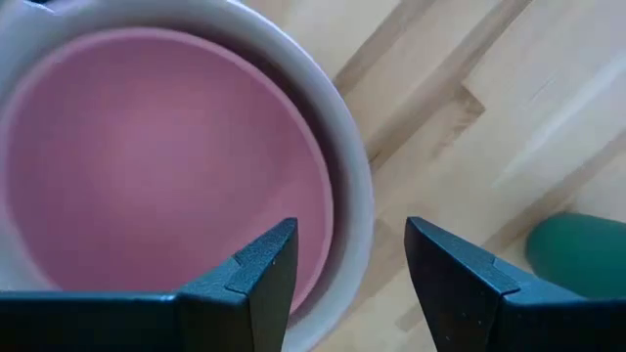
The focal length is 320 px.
> Still short of the white bowl near (354, 186) after the jaws advance 4.4 centimeters straight ahead?
1) Yes 2) No
2)
> Tell me how far the end effector's fingertips are from the pale pink bowl near (147, 167).
1) 12.0 centimeters 2) 47.4 centimeters 3) 19.0 centimeters 4) 30.0 centimeters
1)
> How much left-right adjustment before the fingers are lined up with the white bowl near (354, 186)?
right by 0.6 centimeters
